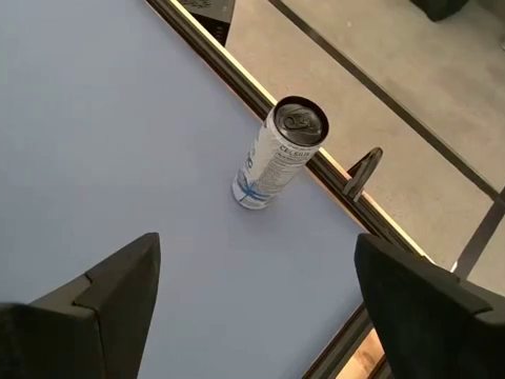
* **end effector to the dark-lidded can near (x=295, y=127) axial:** 8.2 in
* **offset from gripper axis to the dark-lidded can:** right by 1.8 in / up by 0.0 in
